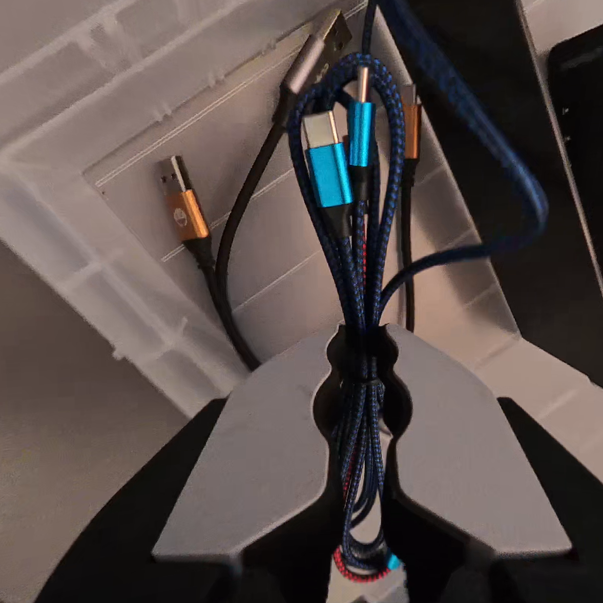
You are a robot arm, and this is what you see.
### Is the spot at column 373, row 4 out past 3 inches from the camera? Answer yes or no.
Yes.

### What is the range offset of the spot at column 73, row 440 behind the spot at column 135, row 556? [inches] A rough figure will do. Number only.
5

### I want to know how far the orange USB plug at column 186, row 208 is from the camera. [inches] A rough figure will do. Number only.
7

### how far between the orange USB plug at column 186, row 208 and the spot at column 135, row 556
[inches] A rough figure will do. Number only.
5

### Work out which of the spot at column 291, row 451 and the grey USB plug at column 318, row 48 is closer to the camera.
spot at column 291, row 451

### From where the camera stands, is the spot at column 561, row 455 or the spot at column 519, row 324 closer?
spot at column 561, row 455

